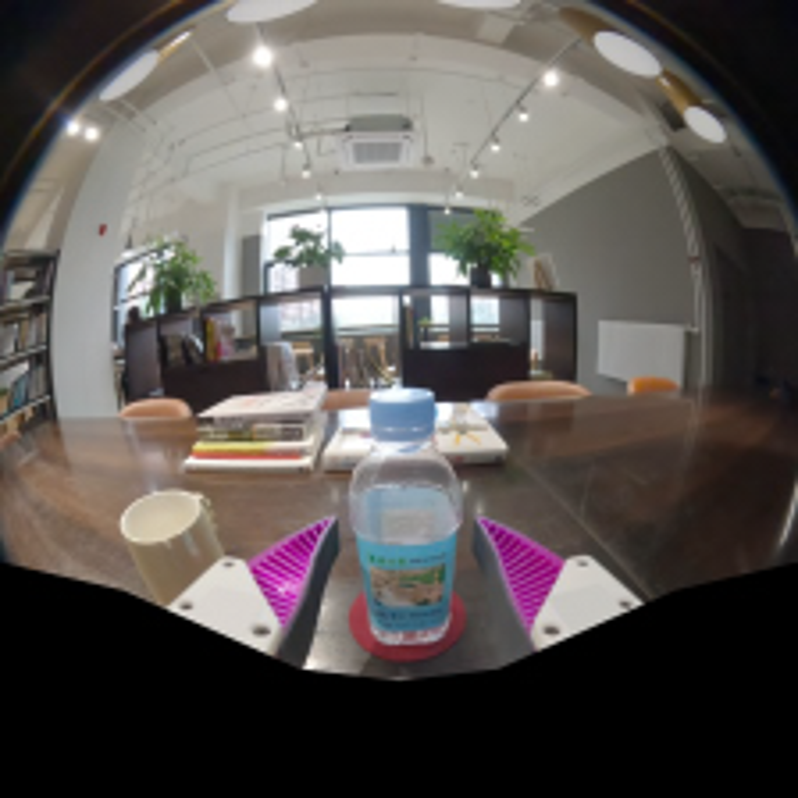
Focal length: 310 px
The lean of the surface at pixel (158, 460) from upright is 90°.
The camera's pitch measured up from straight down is 77°.
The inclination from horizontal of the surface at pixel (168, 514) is 50°.
